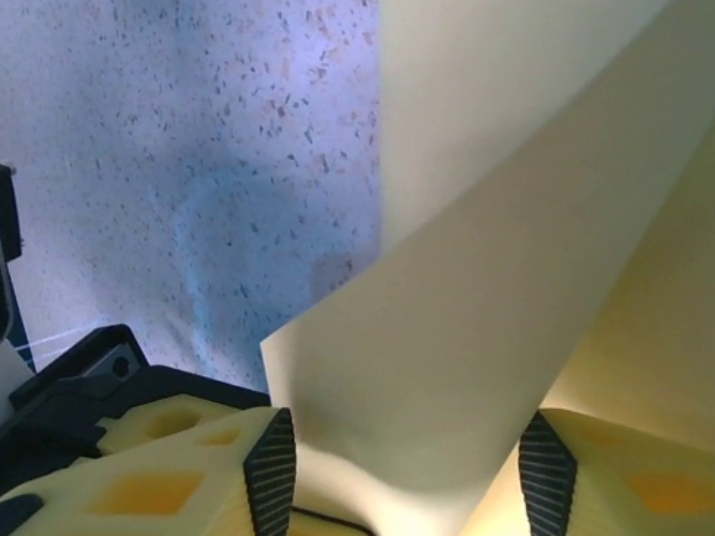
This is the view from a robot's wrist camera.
| sideways move to the paper at [415, 374] (cm; positive means left) | -0.1 |
| gripper-frame up/down to the paper at [415, 374] (cm; count down as positive) | -1.0 |
